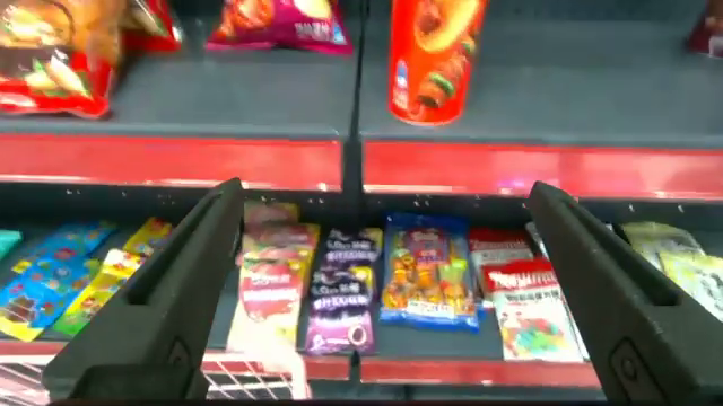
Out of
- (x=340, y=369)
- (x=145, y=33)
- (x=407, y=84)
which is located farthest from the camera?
(x=340, y=369)

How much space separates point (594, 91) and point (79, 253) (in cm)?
89.7

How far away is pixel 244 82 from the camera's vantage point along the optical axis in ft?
1.192

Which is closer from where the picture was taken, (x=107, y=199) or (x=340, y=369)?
(x=340, y=369)

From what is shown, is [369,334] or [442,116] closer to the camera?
[442,116]

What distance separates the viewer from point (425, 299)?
2.010ft

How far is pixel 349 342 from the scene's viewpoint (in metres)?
0.579

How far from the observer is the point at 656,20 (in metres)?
0.499

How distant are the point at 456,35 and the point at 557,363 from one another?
54.4cm

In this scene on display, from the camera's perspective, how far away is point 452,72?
277 mm

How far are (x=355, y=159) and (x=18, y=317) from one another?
2.483ft

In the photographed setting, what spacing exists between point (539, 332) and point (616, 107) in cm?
39.7

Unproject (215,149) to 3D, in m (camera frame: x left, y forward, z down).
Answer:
(0.121, 0.296, -0.048)

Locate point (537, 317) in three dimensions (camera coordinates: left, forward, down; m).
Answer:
(-0.280, 0.605, 0.178)

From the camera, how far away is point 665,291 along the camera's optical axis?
0.273ft

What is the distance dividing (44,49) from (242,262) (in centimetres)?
41.8

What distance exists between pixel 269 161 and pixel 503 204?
0.585 meters

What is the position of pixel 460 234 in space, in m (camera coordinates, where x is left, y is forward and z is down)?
(-0.184, 0.719, 0.049)

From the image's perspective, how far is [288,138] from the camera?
29.1 cm

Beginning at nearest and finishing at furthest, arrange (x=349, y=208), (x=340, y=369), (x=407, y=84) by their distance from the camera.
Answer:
(x=407, y=84) → (x=340, y=369) → (x=349, y=208)

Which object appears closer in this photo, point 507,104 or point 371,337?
point 507,104

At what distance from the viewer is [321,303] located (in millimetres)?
622

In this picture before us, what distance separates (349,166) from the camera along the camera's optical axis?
0.302 m
